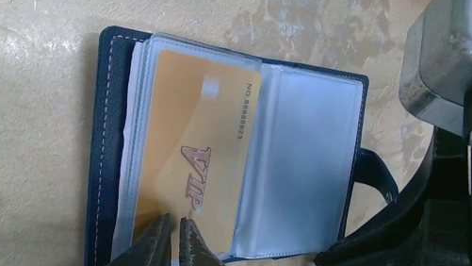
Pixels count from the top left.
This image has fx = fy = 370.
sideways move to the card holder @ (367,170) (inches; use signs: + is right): +4.5
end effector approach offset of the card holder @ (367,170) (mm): 63
